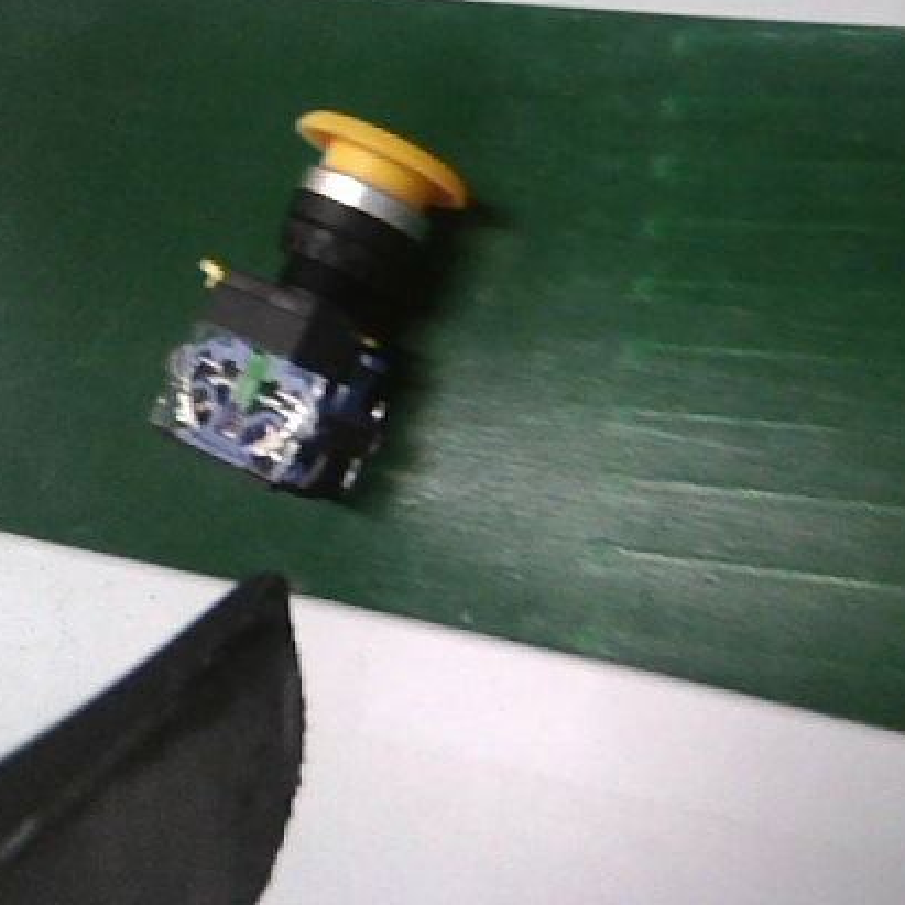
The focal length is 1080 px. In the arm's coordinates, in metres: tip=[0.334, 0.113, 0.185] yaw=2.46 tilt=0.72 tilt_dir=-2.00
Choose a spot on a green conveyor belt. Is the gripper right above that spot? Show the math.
Green conveyor belt: pixel (807, 311)
Where the gripper would land: (760, 685)
Gap right in the image ≈ 0.015 m
Gap up in the image ≈ 0.077 m
Image right, in the arm's axes = (cos(yaw), sin(yaw)) = (cos(2.46), sin(2.46)) = (-0.777, 0.630)
Image up, in the arm's axes = (-sin(yaw), cos(yaw)) = (-0.630, -0.777)
Move = gap right * image right + gap up * image up = 0.015 * (-0.777, 0.630) + 0.077 * (-0.630, -0.777) = (-0.060, -0.050) m
Goal = tip + move = (0.334, 0.113) + (-0.060, -0.050) = (0.274, 0.063) m
Length of the move = sqrt((-0.060)^2 + (-0.050)^2) = 0.078 m
Lined up (within 0.02 m)? 0.078 >= 0.02, so no
